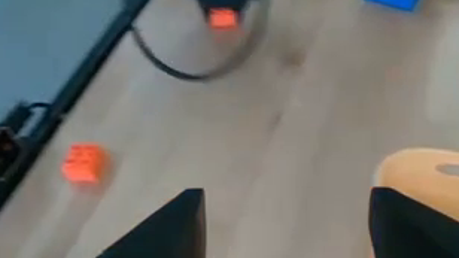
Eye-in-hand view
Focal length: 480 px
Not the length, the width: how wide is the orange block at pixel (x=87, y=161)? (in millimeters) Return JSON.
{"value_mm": 44}
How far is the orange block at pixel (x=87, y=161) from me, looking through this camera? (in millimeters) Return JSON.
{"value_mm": 489}
